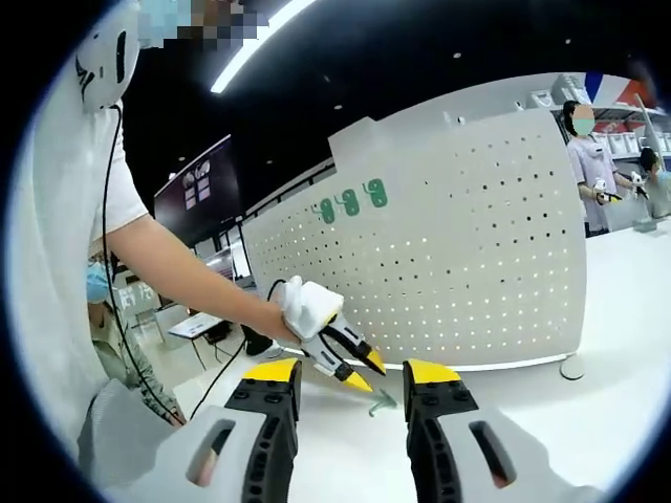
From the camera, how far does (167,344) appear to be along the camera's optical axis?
100.48 inches

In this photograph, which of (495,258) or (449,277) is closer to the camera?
(495,258)

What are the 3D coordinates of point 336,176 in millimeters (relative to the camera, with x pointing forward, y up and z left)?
(360, 138, 21)

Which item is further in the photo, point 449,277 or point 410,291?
point 410,291

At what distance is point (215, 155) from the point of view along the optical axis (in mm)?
675

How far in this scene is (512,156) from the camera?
207mm

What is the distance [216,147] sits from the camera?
0.669 m

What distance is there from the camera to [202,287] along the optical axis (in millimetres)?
248

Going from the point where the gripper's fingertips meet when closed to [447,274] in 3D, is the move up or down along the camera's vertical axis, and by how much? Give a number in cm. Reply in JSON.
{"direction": "up", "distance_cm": 3.2}

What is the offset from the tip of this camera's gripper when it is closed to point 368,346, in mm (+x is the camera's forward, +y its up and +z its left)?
(203, -85, -21)

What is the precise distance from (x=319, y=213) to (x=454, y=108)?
9.166ft

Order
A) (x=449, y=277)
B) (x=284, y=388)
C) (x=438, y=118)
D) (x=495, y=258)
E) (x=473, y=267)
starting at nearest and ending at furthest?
1. (x=284, y=388)
2. (x=495, y=258)
3. (x=473, y=267)
4. (x=449, y=277)
5. (x=438, y=118)

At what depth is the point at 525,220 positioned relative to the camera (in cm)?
21.7

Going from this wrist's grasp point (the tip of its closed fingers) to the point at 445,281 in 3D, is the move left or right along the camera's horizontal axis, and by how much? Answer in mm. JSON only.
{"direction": "right", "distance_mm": 129}

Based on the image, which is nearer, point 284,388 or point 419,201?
point 284,388

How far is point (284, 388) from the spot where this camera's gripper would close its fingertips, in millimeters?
64

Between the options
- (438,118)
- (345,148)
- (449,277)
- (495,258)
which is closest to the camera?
(495,258)

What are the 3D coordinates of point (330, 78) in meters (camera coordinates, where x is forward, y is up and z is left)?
(1.810, 1.940, 0.188)

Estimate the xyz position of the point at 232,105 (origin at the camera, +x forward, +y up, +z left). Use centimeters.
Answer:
(177.0, 168.4, 127.9)

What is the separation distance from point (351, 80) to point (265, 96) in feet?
3.180

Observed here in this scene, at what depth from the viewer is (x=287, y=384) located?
79 millimetres

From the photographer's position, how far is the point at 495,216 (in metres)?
0.240

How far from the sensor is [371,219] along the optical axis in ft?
1.125

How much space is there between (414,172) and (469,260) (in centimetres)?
14.4

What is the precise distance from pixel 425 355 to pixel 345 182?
0.324m

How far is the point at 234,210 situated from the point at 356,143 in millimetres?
2611

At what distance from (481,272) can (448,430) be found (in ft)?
0.875
